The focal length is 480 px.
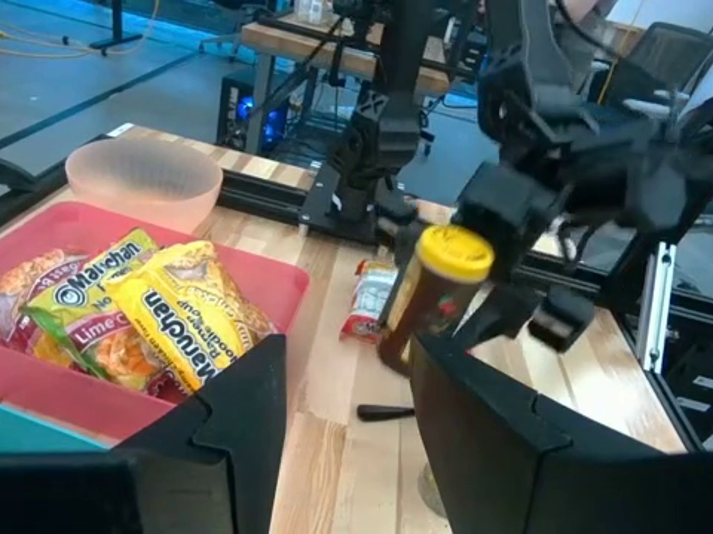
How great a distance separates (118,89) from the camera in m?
3.19

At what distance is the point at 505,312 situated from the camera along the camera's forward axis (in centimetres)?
34.9

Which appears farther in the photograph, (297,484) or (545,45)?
(545,45)

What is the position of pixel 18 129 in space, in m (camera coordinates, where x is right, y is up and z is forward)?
(-1.812, 0.739, 2.414)

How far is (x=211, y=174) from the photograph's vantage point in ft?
1.86

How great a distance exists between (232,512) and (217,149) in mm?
786

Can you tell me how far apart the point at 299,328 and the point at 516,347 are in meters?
0.24

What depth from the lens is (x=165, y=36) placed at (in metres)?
4.30

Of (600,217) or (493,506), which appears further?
(600,217)

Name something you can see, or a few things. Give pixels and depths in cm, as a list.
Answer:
- jar [428,297]: 32.1 cm

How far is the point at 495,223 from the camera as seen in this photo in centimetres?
33.9

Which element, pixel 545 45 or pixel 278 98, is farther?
pixel 278 98

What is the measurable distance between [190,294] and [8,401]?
0.500ft

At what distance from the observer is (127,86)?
324.9 cm

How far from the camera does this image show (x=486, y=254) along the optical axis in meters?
0.32

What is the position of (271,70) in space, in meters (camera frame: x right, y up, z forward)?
(-0.332, 0.760, 1.841)

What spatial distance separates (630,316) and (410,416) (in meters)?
0.37

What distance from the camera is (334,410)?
404 millimetres
